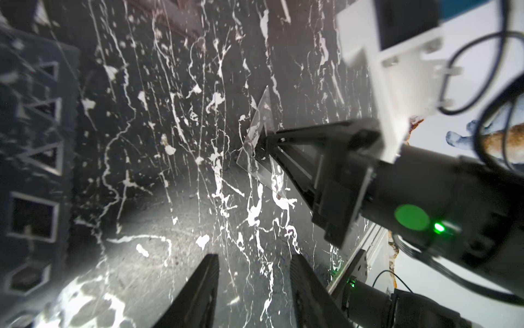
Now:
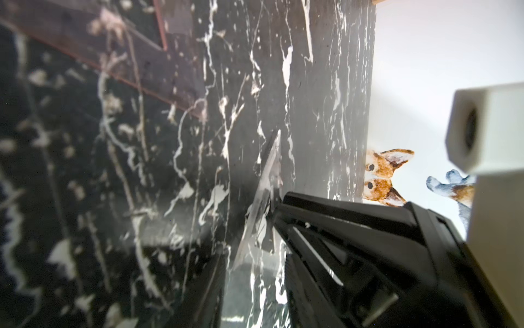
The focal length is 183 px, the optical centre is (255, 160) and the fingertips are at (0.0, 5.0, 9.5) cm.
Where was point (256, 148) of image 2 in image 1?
[243, 76]
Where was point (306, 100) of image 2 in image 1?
[287, 51]
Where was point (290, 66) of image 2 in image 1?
[267, 23]
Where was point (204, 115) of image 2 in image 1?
[204, 47]
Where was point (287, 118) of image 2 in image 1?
[268, 61]
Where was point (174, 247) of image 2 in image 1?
[192, 119]
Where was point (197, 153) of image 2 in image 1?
[202, 68]
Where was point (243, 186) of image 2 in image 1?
[235, 99]
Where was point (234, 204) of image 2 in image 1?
[229, 109]
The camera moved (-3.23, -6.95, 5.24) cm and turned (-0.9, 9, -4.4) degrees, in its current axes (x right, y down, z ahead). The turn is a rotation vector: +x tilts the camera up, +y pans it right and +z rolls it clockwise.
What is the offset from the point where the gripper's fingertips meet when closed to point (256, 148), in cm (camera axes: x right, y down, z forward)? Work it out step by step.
Same point in image 1: (243, 76)
Lens distortion: small, but non-square pixels can throw off triangulation
Depth ≈ 11.2 cm
Right of the camera = (x − centre x) × depth / focal length = (256 − 255) × 11.2 / 183 = 0.1 cm
Down from the camera = (y − centre y) × depth / focal length = (148 − 160) × 11.2 / 183 = -0.7 cm
Offset = (right, down, depth) − fingertips = (0.1, -0.7, 11.2) − (0.0, 5.0, 9.5) = (0.1, -5.7, 1.7) cm
Between the fingers? no
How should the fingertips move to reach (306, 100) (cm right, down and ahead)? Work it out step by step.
Same point in image 1: (287, 51)
Lens distortion: small, but non-square pixels can throw off triangulation
Depth ≈ 15.9 cm
Right of the camera ≈ 4.4 cm
Down from the camera ≈ -4.9 cm
Offset = (right, down, depth) − fingertips = (4.4, -4.9, 15.9) − (0.0, 5.0, 9.5) = (4.4, -9.9, 6.4) cm
Between the fingers? no
